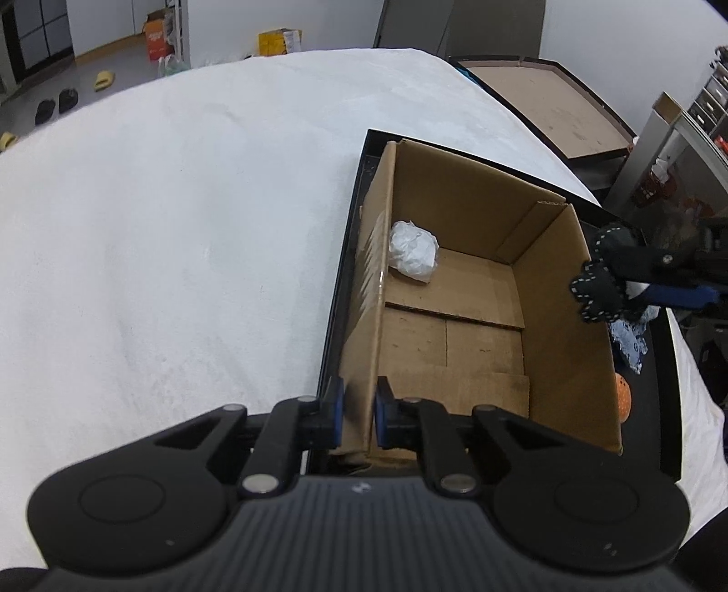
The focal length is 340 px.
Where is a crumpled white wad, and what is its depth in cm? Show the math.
Position in the image: (413, 252)
Edges: (399, 273), (424, 229)
Size in pixels = sqrt((424 - 399)^2 + (273 - 229)^2) = 51 px
Physical size: about 3.9 cm
Depth = focal length * physical size / size in pixels = 340 * 3.9 / 51 = 26.0 cm
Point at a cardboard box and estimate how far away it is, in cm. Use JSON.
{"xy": [455, 292], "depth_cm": 26.7}
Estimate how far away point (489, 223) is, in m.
0.257
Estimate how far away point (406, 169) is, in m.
0.224
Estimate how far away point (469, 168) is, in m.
0.217
